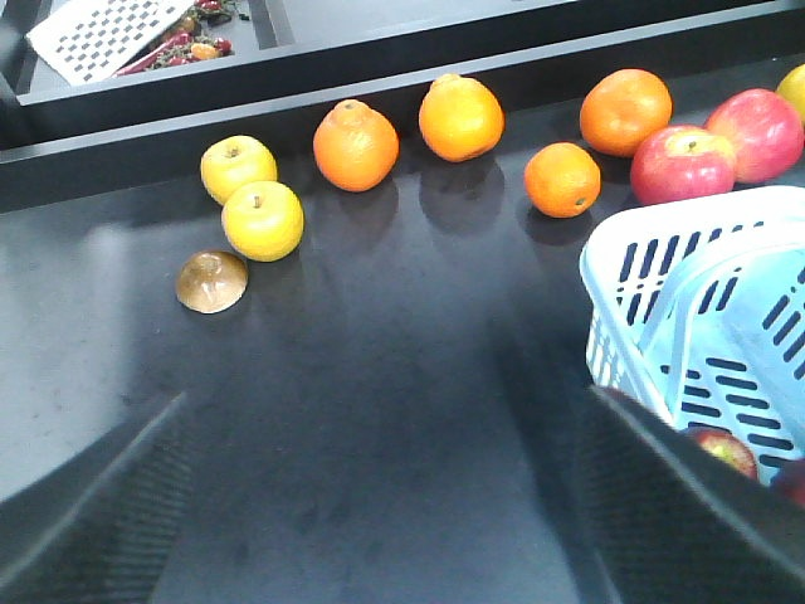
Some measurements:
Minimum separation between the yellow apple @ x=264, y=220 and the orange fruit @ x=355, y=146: 2.3 inches
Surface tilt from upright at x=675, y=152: 73°
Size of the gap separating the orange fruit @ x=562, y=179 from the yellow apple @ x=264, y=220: 9.0 inches
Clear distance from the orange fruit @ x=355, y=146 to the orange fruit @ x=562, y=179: 5.5 inches
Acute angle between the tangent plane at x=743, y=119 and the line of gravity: 60°
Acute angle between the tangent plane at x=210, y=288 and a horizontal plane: 30°
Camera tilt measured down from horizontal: 53°
